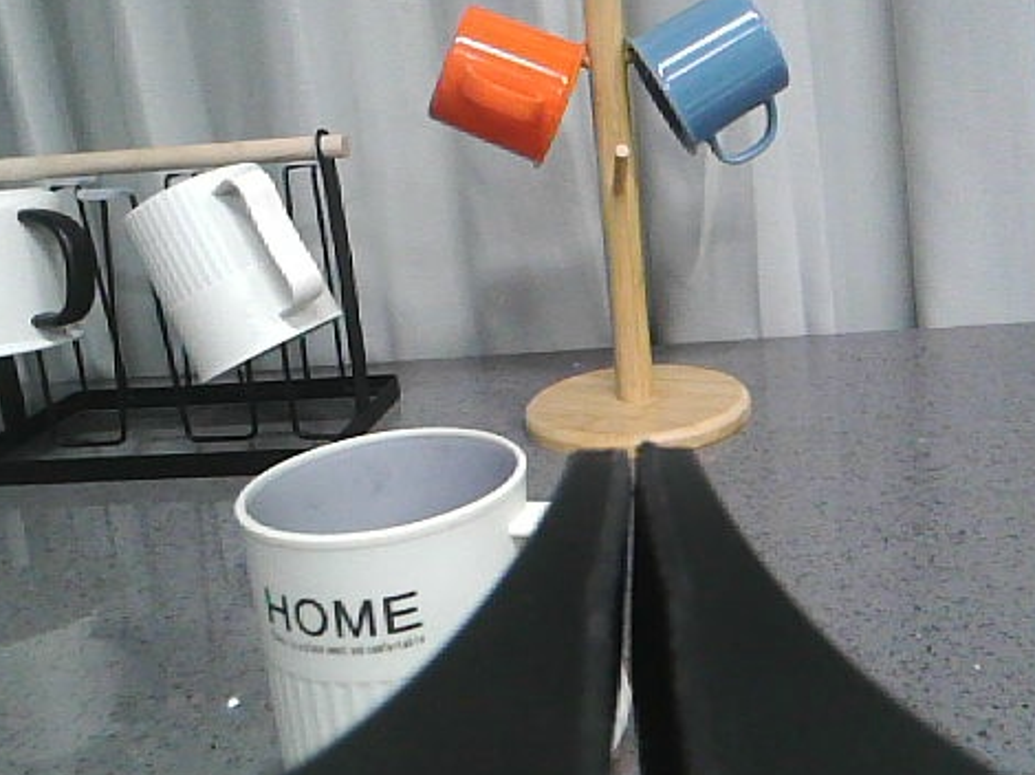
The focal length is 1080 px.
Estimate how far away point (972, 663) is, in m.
0.371
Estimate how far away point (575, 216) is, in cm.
79.2
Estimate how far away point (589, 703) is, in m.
0.068
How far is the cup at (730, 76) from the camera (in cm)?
59.7
